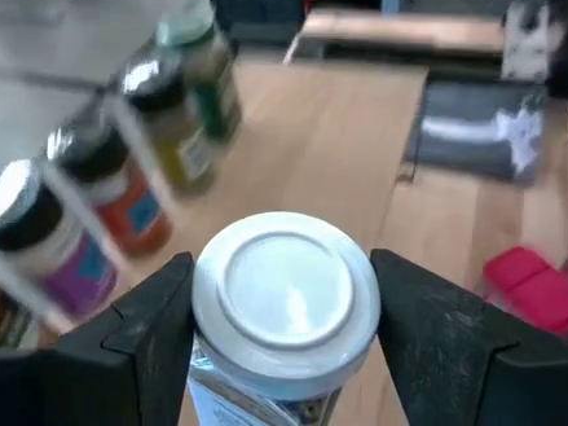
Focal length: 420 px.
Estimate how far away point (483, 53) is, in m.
0.602
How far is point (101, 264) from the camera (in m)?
0.264
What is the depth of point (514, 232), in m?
0.427
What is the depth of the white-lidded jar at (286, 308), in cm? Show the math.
True size ~ 4.3 cm
Opposite edges: (286, 213), (286, 399)
Size in pixels = 399 - 213 = 186 px
Depth = focal length * true size / size in pixels = 420 * 4.3 / 186 = 9.7 cm
